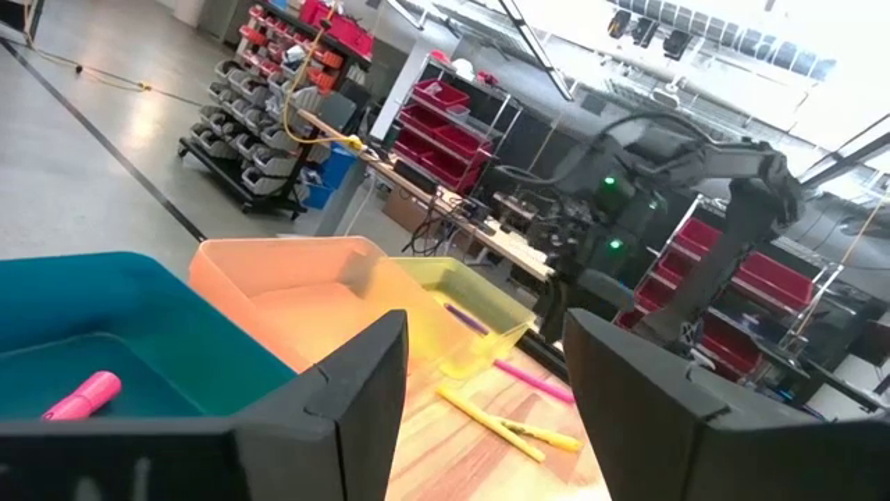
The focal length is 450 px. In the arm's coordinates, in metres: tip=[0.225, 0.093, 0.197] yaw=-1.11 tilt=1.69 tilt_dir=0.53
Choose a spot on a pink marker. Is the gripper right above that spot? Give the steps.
Pink marker: at (100, 388)
Where the gripper would land: below the picture
Offset right in the picture ≈ -0.137 m
Offset up in the picture ≈ 0.140 m
Picture right, in the arm's axes = (cos(yaw), sin(yaw)) = (cos(-1.11), sin(-1.11)) = (0.445, -0.896)
Picture up, in the arm's axes = (-sin(yaw), cos(yaw)) = (0.896, 0.445)
Move = offset right × picture right + offset up × picture up = -0.137 × (0.445, -0.896) + 0.140 × (0.896, 0.445) = (0.064, 0.185) m
New position = tip + move = (0.225, 0.093) + (0.064, 0.185) = (0.289, 0.278) m
Length of the move = √(0.064² + 0.185²) = 0.196 m
Lined up (within 0.02 m)? 0.196 ≥ 0.02, so no
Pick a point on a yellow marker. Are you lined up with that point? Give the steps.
Yellow marker: at (490, 422)
Where the gripper would land: below the picture
Offset right in the picture ≈ 0.156 m
Offset up in the picture ≈ 0.341 m
Picture right, in the arm's axes = (cos(yaw), sin(yaw)) = (cos(-1.11), sin(-1.11)) = (0.445, -0.896)
Picture up, in the arm's axes = (-sin(yaw), cos(yaw)) = (0.896, 0.445)
Move = offset right × picture right + offset up × picture up = 0.156 × (0.445, -0.896) + 0.341 × (0.896, 0.445) = (0.375, 0.012) m
New position = tip + move = (0.225, 0.093) + (0.375, 0.012) = (0.600, 0.105) m
Length of the move = √(0.375² + 0.012²) = 0.375 m
Lined up (within 0.02 m)? 0.375 ≥ 0.02, so no
